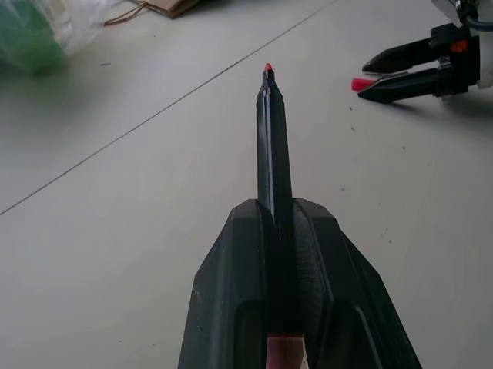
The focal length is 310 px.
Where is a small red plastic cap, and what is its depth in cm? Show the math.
Pixel: (360, 84)
Edge pixels: (351, 85), (370, 85)
Span in the image = 370 − 351 = 19 px
Actual span ≈ 1.8 cm
Depth = focal length × actual span / span in the image = 310 × 1.8 / 19 = 29.4 cm
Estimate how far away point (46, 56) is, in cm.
31.8
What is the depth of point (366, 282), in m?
0.062
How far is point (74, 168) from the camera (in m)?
0.245
